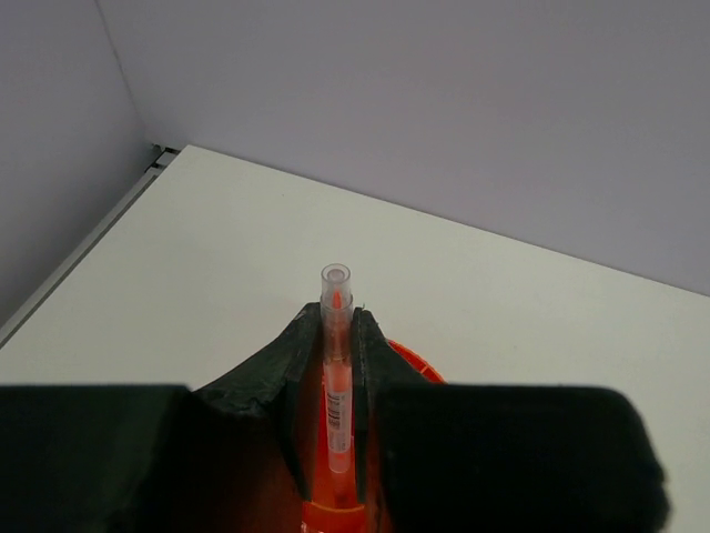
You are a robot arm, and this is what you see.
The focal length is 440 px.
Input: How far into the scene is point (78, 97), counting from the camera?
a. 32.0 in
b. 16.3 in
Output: b
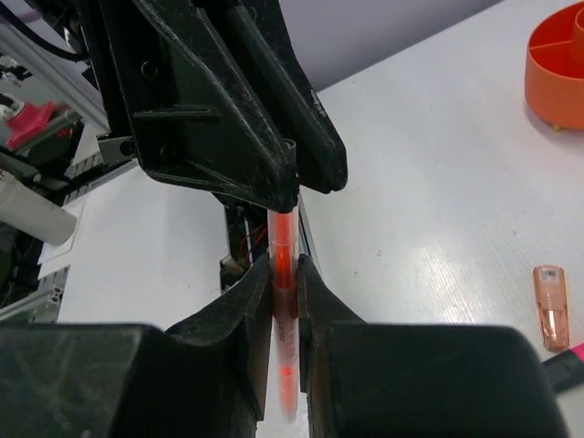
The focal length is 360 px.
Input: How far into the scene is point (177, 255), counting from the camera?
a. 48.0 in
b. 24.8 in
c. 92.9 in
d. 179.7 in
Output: b
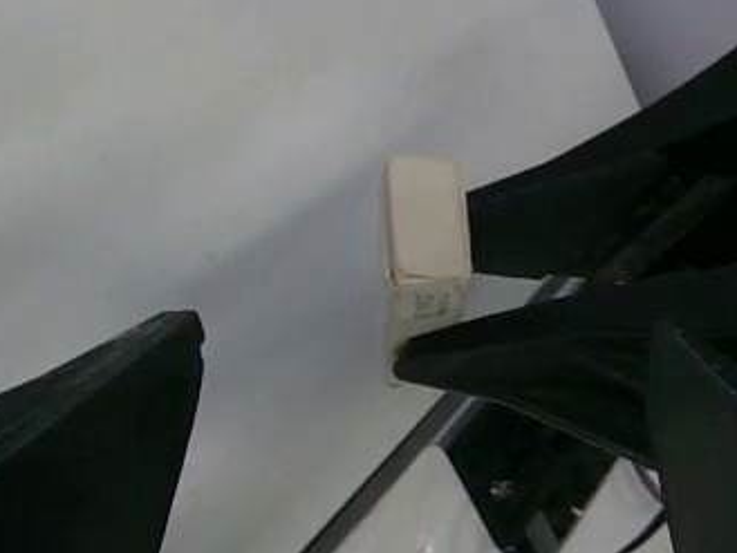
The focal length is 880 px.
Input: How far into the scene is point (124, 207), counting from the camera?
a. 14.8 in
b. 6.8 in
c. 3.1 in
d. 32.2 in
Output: a
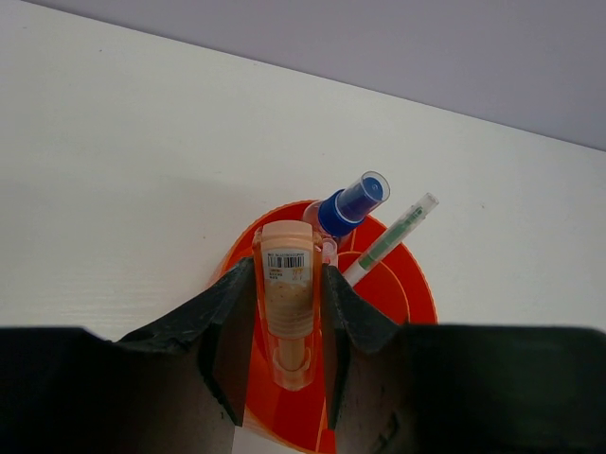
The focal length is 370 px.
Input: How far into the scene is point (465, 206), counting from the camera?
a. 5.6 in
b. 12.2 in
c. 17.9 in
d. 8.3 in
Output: c
